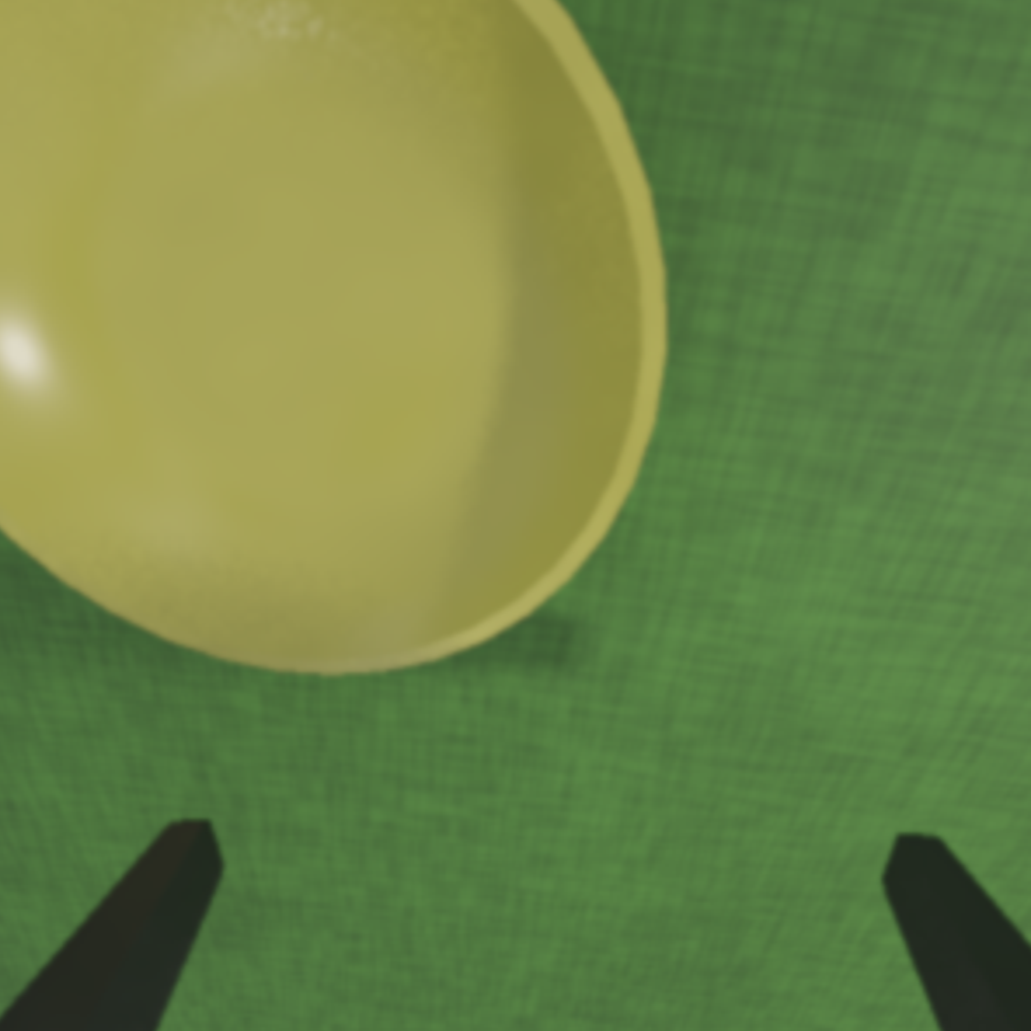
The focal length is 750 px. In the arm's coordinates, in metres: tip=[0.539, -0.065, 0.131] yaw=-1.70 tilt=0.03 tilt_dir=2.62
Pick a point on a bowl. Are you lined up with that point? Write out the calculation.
Bowl: pixel (256, 276)
Spot straight below the gripper: (554, 649)
Error right in the picture ≈ -0.049 m
Error up in the picture ≈ 0.074 m
Picture right, in the arm's axes = (cos(yaw), sin(yaw)) = (cos(-1.70), sin(-1.70)) = (-0.129, -0.992)
Picture up, in the arm's axes = (-sin(yaw), cos(yaw)) = (0.992, -0.129)
Move = error right × picture right + error up × picture up = -0.049 × (-0.129, -0.992) + 0.074 × (0.992, -0.129) = (0.080, 0.039) m
Target = tip + move = (0.539, -0.065) + (0.080, 0.039) = (0.619, -0.026) m
Distance to move = √(0.080² + 0.039²) = 0.089 m
Lined up (within 0.02 m)? 0.089 ≥ 0.02, so no
